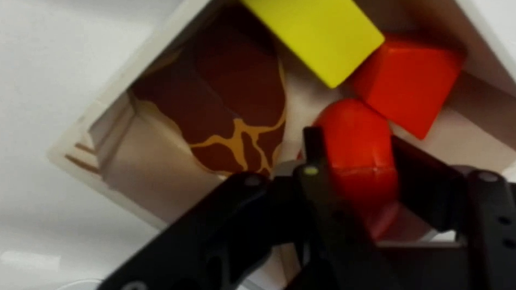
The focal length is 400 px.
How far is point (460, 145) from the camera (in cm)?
17.8
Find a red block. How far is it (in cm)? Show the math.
Position in the image: (402, 80)
Opposite edges: (370, 56), (445, 98)
Size in pixels = √((445 − 370)² + (98 − 56)²) = 86 px
Actual size ≈ 3.5 cm
Distance from the camera = focal length × actual size ÷ size in pixels = 400 × 3.5 ÷ 86 = 16.3 cm
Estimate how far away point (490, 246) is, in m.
0.086
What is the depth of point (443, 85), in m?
0.160
